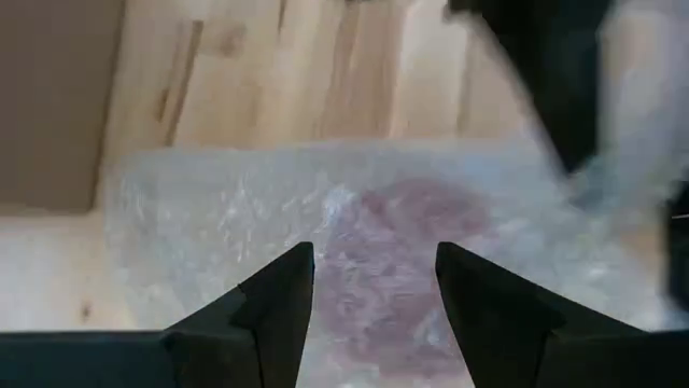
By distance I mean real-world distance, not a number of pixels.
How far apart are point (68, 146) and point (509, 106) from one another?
0.343 meters

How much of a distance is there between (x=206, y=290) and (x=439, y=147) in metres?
0.212

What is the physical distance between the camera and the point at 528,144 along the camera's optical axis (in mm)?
260

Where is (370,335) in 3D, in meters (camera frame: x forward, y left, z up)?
(0.253, -0.017, -0.100)

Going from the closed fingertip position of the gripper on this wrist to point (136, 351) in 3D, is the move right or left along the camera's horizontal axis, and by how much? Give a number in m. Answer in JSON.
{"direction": "left", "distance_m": 0.031}

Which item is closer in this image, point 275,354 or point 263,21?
point 275,354

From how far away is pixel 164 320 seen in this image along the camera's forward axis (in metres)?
0.270

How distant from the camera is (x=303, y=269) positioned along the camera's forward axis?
0.087 m

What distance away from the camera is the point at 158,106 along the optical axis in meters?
0.302

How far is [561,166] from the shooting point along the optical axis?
114 mm

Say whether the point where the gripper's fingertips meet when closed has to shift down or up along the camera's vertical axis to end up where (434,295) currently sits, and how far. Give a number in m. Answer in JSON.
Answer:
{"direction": "down", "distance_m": 0.052}

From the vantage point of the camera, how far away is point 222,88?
0.297m

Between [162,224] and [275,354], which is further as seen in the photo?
[162,224]

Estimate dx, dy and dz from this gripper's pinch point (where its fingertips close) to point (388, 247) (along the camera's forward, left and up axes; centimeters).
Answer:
(15.2, -2.0, -1.8)

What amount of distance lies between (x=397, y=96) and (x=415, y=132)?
0.107 feet

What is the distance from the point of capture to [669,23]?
262 millimetres

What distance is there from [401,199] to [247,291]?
0.204 m

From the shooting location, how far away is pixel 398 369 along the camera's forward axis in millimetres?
247

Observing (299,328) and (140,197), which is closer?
(299,328)

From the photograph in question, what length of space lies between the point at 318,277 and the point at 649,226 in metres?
0.237

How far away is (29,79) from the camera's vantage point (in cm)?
23.8

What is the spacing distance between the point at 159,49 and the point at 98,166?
11.7cm

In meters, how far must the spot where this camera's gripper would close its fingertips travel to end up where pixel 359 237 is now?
0.156

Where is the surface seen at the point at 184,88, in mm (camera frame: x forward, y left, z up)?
(302, 142, 94)

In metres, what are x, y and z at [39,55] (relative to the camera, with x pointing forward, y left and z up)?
(0.244, 0.218, 0.100)
